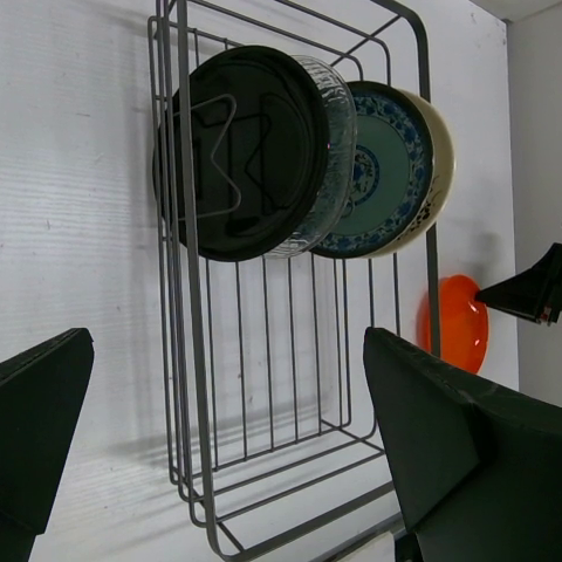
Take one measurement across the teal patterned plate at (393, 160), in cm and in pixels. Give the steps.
Actual span ≈ 13.6 cm
Opposite edges: (362, 256), (398, 91)
Span in the image = sqrt((398 - 362)^2 + (256 - 91)^2) = 169 px
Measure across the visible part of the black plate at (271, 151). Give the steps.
Actual span ≈ 14.1 cm
Opposite edges: (257, 45), (264, 251)
Span in the image = sqrt((264 - 257)^2 + (251 - 45)^2) = 206 px
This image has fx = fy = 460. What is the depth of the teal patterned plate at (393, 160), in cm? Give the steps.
Distance from the camera = focal length * actual span / span in the image = 460 * 13.6 / 169 = 37.0 cm
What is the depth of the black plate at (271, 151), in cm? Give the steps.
Distance from the camera = focal length * actual span / span in the image = 460 * 14.1 / 206 = 31.5 cm
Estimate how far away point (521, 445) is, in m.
0.065
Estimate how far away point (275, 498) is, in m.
0.440
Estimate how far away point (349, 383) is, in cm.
50.4
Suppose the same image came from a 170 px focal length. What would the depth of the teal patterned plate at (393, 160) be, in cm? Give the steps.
Distance from the camera = focal length * actual span / span in the image = 170 * 13.6 / 169 = 13.7 cm
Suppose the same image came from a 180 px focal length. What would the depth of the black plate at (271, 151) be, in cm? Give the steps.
Distance from the camera = focal length * actual span / span in the image = 180 * 14.1 / 206 = 12.3 cm
